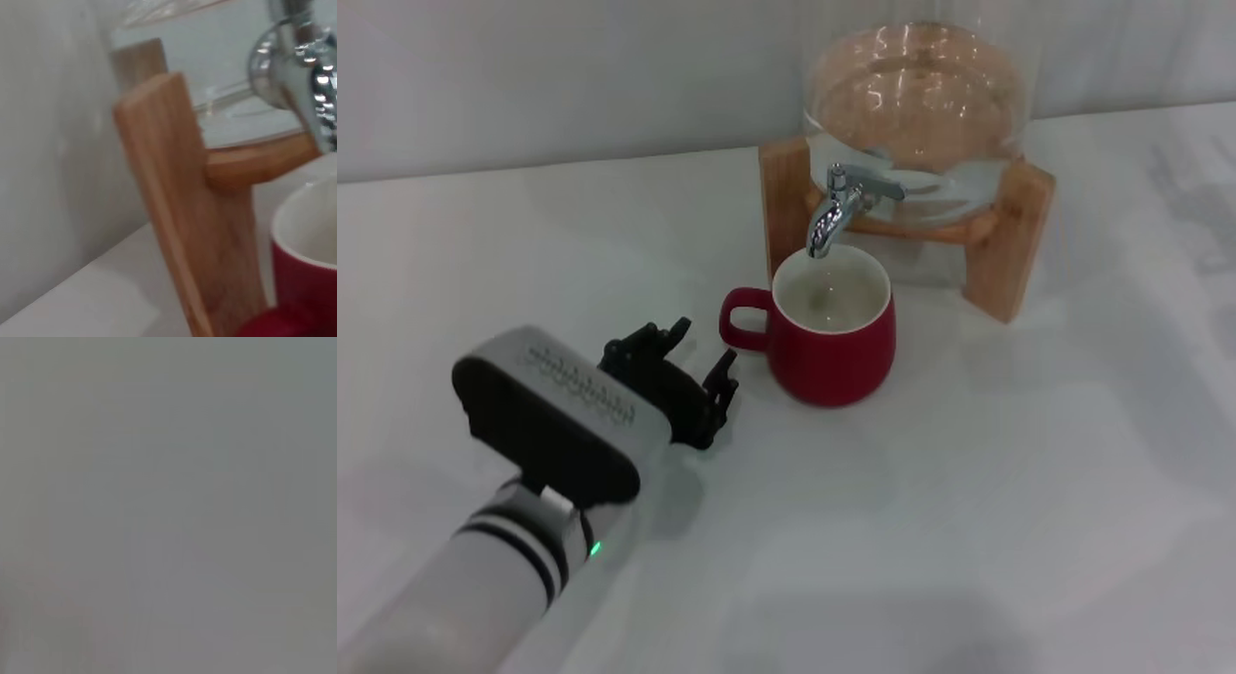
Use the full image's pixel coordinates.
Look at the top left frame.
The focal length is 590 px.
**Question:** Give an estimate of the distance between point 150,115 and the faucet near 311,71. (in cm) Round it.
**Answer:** Approximately 6cm

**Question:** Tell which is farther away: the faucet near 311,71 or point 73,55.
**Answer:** Point 73,55

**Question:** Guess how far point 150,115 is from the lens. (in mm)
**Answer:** Approximately 233mm

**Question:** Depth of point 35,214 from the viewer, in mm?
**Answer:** Approximately 419mm

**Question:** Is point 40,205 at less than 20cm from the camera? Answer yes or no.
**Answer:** No

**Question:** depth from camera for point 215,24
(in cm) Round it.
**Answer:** Approximately 26cm

